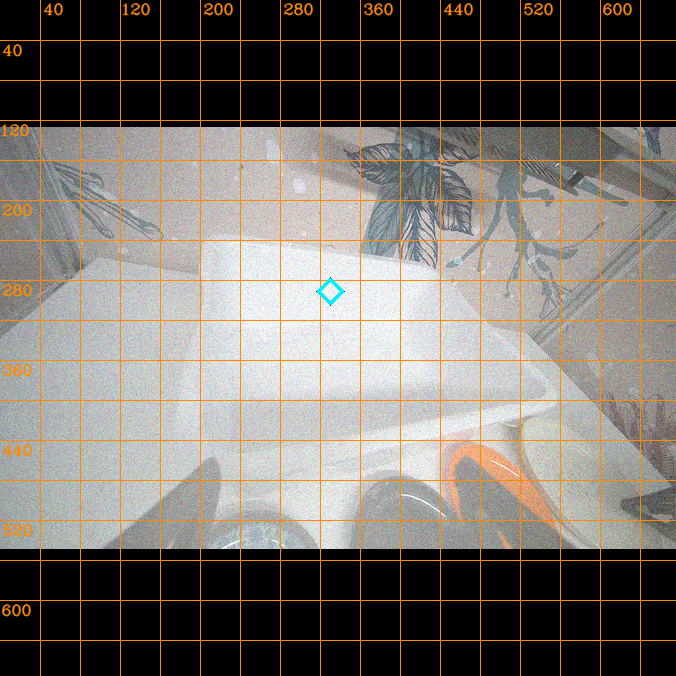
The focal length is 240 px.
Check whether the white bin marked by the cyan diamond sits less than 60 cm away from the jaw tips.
Yes
